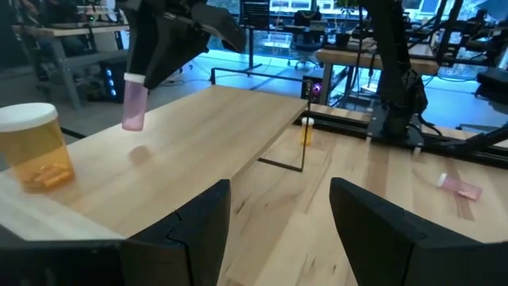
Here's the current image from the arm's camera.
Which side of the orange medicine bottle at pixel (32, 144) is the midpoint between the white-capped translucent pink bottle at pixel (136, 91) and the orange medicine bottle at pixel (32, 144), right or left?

right

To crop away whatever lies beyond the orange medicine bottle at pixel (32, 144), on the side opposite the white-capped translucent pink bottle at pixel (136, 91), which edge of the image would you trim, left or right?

left

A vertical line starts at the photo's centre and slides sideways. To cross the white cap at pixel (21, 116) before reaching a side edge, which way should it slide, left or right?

left

